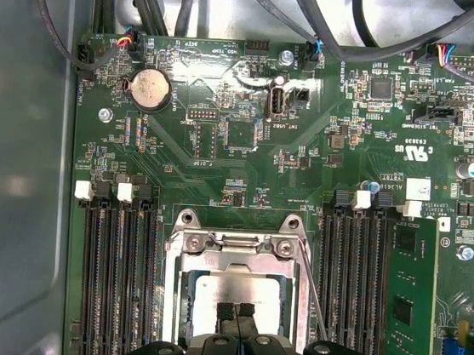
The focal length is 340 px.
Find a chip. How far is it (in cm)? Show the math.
Pixel: (380, 85)
Endpoints: (370, 88), (391, 88)
Size in pixels = 391 − 370 = 21 px
Actual size ≈ 1.1 cm
Distance from the camera = focal length × actual size ÷ size in pixels = 340 × 1.1 ÷ 21 = 17.8 cm
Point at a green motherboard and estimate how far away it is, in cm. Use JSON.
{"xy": [240, 153], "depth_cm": 17.9}
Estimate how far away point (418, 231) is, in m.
0.154
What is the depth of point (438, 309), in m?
0.178
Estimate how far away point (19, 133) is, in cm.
13.4
